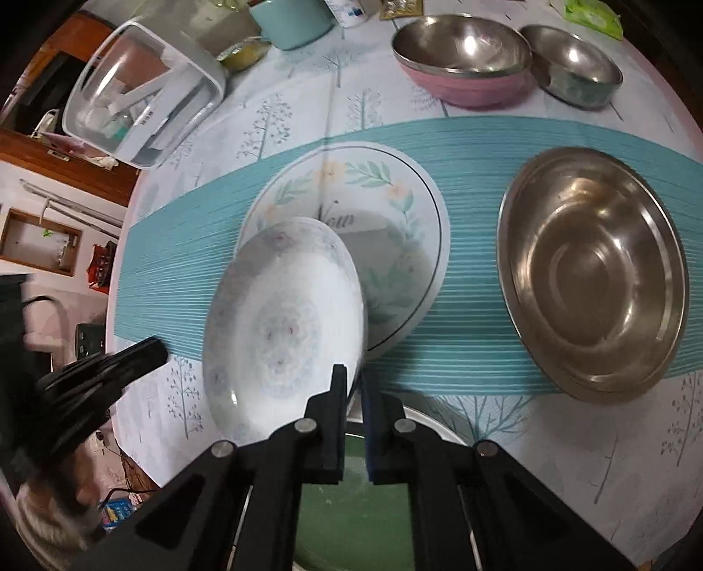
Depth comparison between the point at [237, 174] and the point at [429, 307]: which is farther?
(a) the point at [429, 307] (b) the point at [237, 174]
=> (b)
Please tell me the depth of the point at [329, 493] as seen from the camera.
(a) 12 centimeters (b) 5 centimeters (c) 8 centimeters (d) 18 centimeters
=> (d)
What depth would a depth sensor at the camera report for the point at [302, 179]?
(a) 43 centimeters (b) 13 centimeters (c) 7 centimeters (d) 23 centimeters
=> (d)
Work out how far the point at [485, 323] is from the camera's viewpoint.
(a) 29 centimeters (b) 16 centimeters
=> (b)
